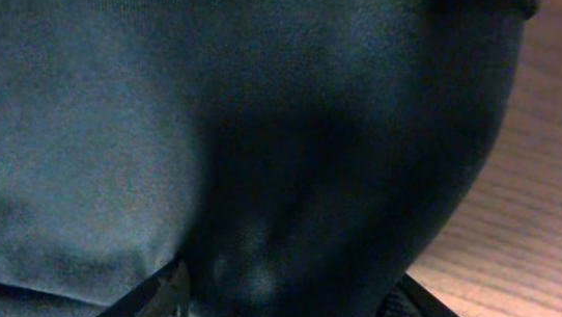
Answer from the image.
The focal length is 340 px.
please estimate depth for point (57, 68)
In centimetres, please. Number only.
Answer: 9.2
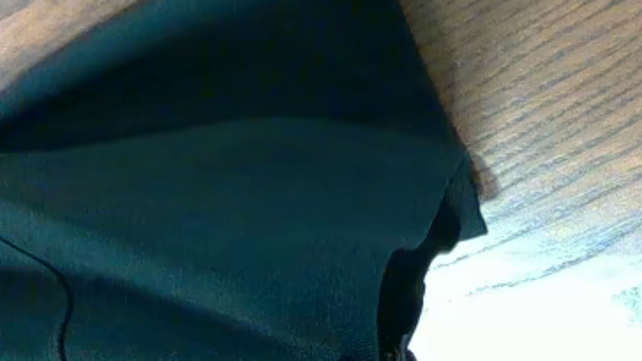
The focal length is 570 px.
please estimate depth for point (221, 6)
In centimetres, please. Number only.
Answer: 21.6
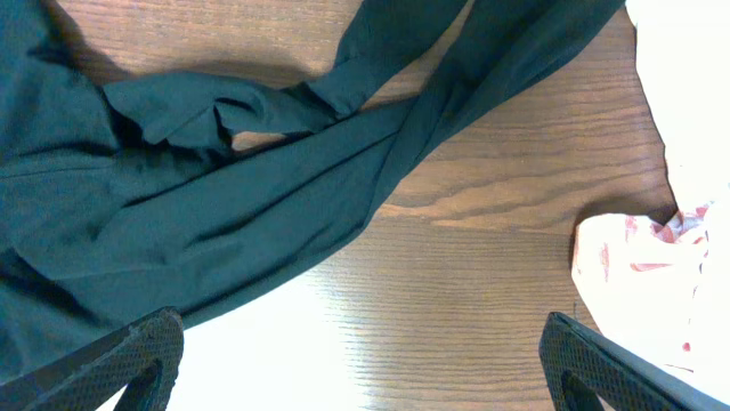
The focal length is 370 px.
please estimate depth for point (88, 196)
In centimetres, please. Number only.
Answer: 29.2
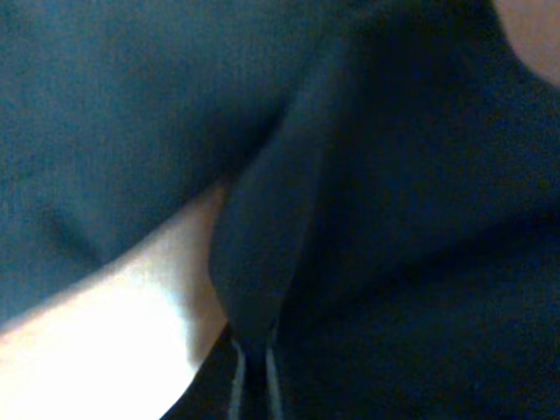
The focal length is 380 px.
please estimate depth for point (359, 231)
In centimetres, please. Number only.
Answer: 10.1
